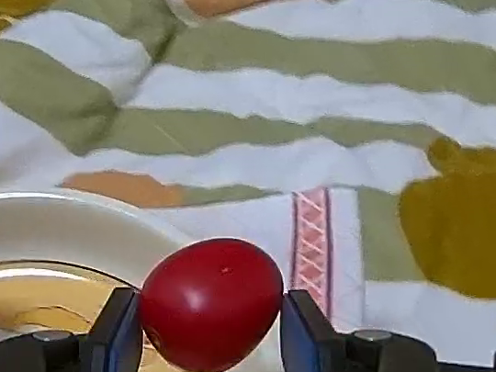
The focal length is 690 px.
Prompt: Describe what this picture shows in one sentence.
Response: A gripper with dark fingers holds a shiny red tomato beside a pale round dish, above patterned cloth with green and white stripes.

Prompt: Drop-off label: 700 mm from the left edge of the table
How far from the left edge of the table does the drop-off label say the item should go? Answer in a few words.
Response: 700 mm

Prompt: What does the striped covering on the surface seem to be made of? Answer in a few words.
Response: Woven fabric

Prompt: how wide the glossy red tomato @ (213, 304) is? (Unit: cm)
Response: The glossy red tomato @ (213, 304) is approximately 3.1 centimetres in width.

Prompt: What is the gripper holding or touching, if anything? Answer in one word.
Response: Tomato

